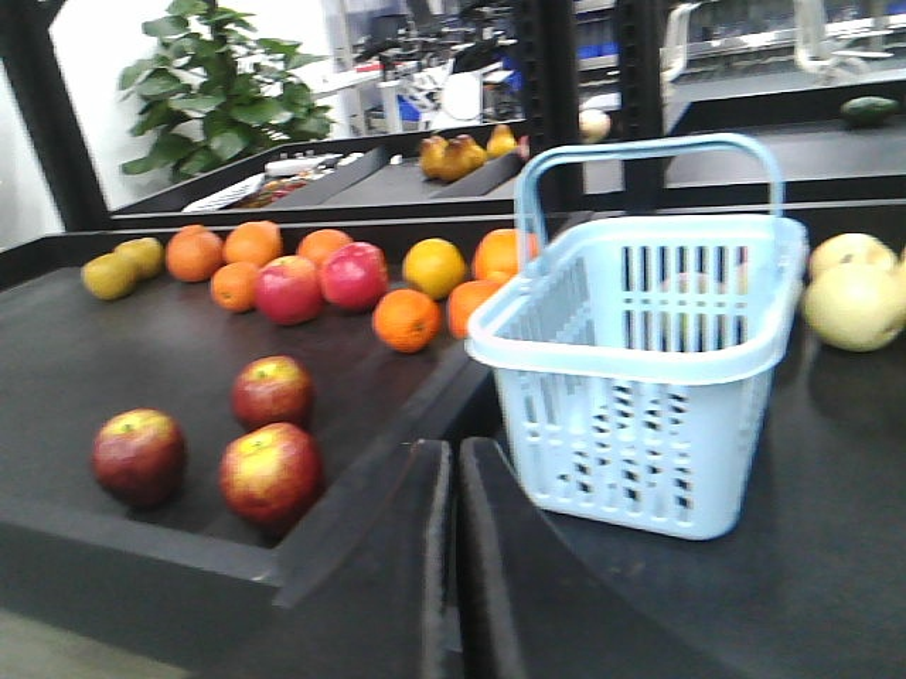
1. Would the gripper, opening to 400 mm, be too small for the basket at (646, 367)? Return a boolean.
False
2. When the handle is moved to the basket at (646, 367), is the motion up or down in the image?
Down
